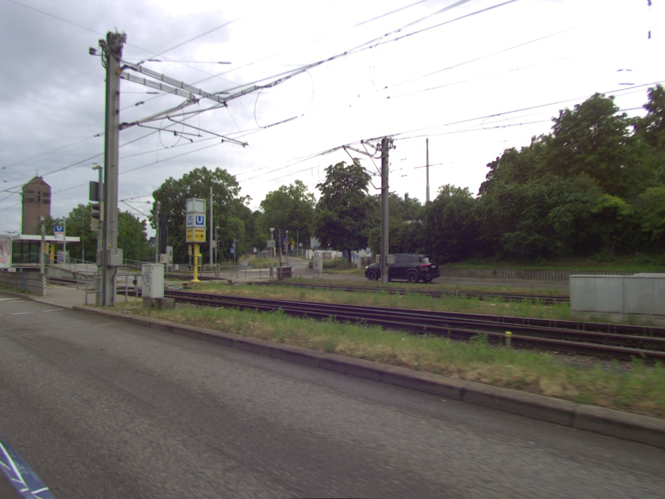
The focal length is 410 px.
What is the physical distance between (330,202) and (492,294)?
30507mm

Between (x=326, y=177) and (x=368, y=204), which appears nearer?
(x=368, y=204)

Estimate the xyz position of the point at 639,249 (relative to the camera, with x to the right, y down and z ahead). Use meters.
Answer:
(18.74, 0.02, 25.17)

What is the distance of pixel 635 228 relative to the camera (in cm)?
2529

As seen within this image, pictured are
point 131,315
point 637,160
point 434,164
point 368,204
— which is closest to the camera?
point 131,315

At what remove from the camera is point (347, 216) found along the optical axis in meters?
45.1

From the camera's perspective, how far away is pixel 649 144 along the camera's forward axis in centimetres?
3211

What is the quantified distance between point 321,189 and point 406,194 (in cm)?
1645

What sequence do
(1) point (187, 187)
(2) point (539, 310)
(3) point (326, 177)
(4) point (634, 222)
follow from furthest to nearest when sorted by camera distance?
(1) point (187, 187) > (3) point (326, 177) > (4) point (634, 222) > (2) point (539, 310)

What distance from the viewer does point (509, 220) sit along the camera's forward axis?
28665mm

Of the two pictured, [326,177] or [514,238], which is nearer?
[514,238]

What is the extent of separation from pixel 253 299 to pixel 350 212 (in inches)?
1185

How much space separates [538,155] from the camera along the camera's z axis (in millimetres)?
34410

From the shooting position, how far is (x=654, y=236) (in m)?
24.0

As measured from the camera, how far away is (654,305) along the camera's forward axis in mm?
9306

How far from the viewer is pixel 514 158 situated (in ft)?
139

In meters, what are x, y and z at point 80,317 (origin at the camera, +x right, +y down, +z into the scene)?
(-6.32, 1.66, 10.46)

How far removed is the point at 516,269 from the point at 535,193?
4977 millimetres

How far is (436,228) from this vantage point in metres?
33.6

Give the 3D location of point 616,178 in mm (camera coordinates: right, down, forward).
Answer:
(21328, -5190, 30904)

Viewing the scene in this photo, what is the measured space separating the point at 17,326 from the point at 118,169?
529cm

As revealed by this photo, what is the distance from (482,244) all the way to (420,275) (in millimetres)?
9801
